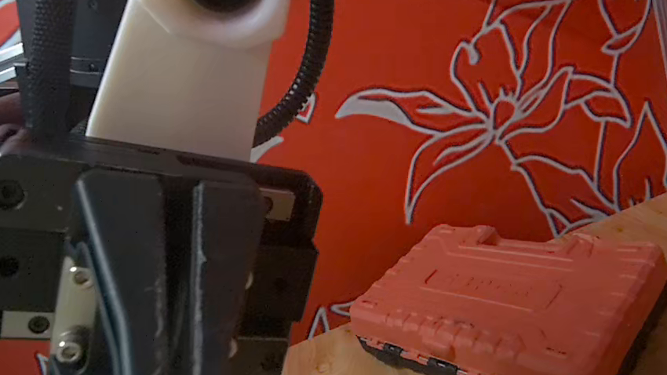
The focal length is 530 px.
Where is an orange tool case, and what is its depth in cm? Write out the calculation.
Location: (526, 322)
Edge pixels: (352, 305), (648, 327)
Size in the image = sqrt((648 - 352)^2 + (327 - 305)^2) = 297 px
True size ≈ 28.2 cm
Distance = focal length * true size / size in the image = 530 * 28.2 / 297 = 50.3 cm
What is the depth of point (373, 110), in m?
0.673
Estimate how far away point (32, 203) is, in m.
0.138
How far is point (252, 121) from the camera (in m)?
0.156
